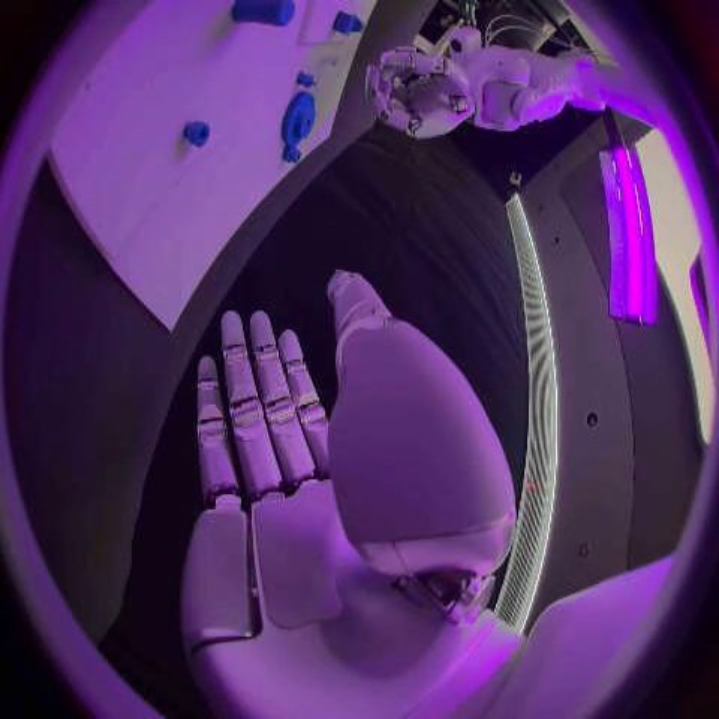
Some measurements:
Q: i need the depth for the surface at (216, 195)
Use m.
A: It's roughly 0.14 m from the lens.
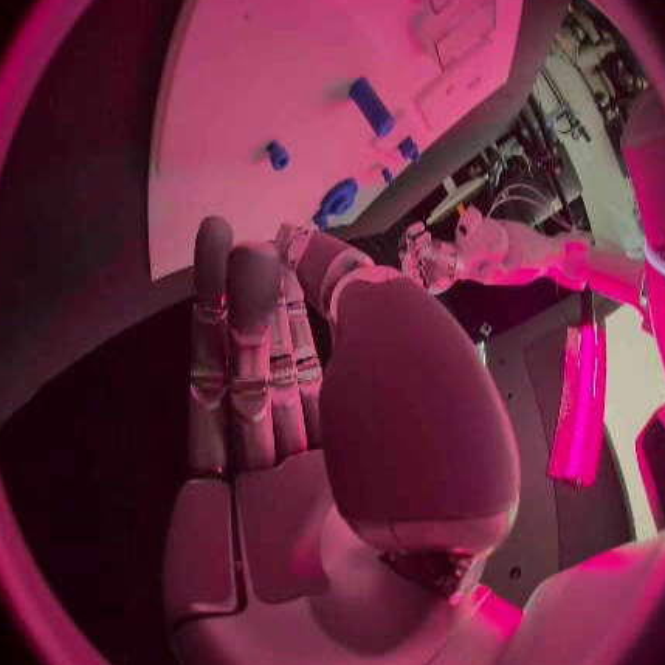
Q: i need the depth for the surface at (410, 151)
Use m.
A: It's roughly 0.22 m from the lens.
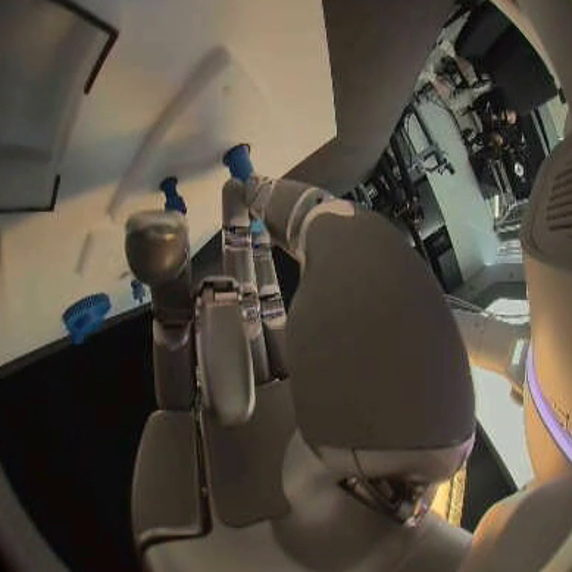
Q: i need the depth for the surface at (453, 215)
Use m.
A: It's roughly 1.98 m from the lens.
